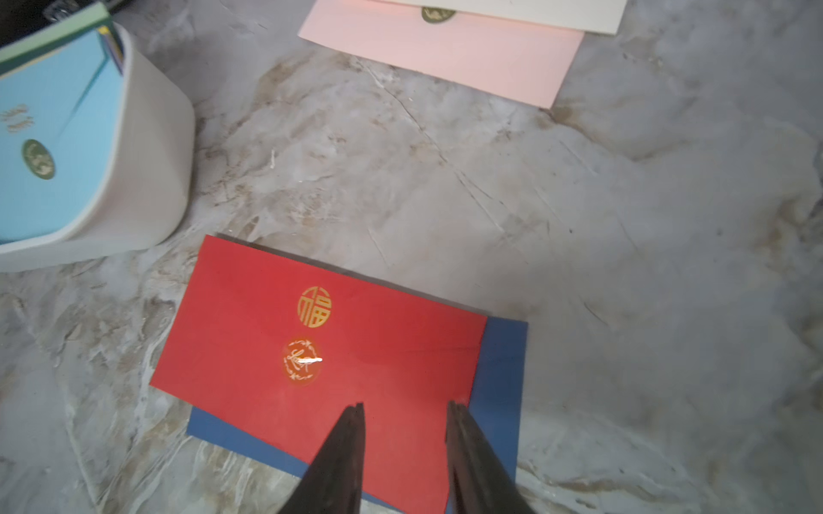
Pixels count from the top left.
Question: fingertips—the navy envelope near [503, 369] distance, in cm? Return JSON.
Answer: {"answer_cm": 8.9}

